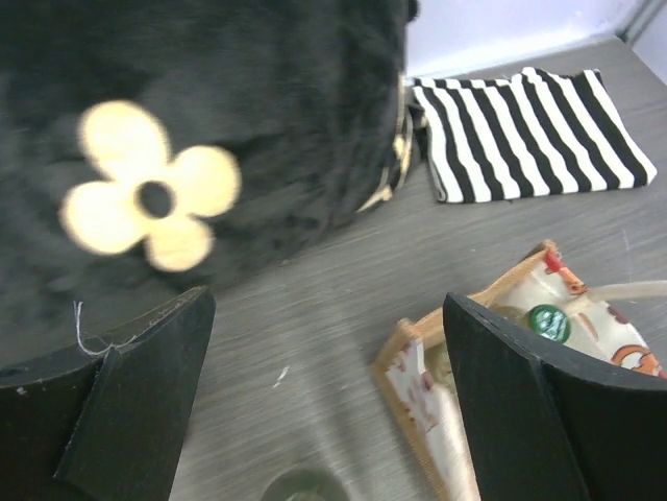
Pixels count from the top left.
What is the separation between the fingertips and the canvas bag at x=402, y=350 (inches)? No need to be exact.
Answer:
Roughly 6 inches
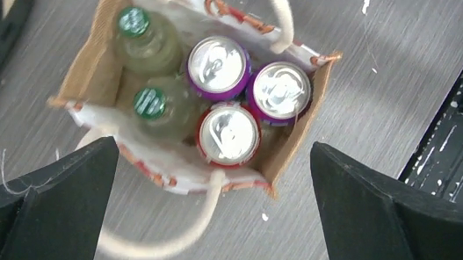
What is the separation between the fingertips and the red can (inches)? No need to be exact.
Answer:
Roughly 7 inches
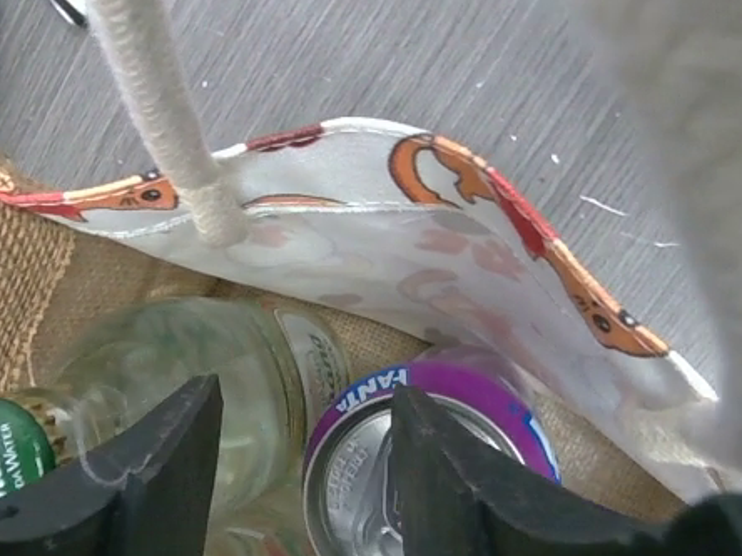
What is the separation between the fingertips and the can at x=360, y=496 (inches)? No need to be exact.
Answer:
Roughly 1 inch
